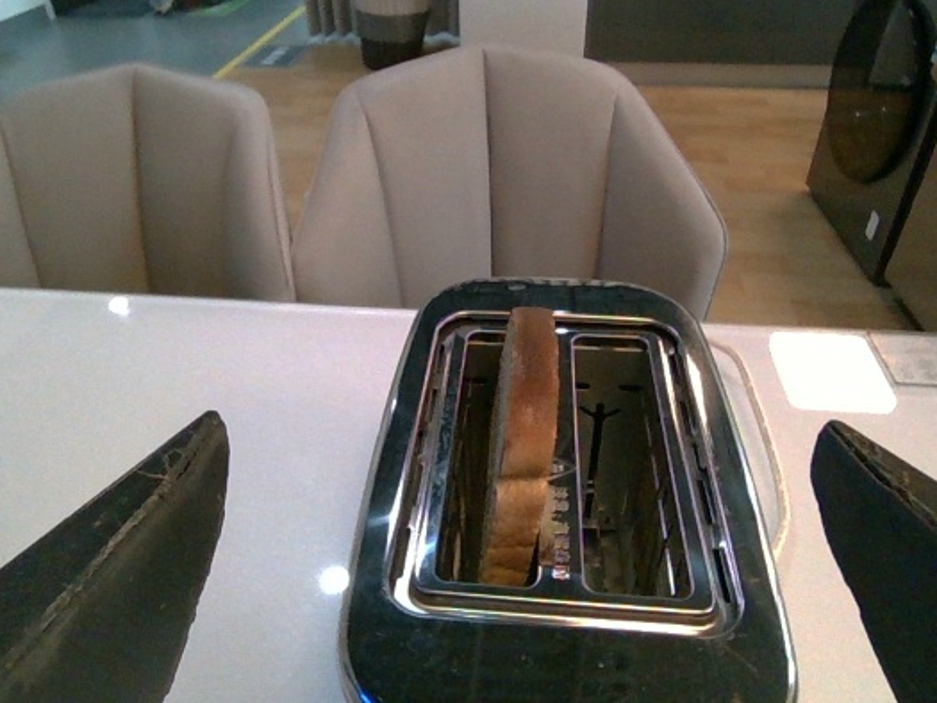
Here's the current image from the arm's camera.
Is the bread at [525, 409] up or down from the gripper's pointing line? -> down
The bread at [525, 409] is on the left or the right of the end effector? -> right
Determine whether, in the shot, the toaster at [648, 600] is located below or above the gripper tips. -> below
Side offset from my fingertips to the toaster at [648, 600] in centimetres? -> right by 5.6 centimetres
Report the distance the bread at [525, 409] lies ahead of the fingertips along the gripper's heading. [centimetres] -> 13.0 centimetres
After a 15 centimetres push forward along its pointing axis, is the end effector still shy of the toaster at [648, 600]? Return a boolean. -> false
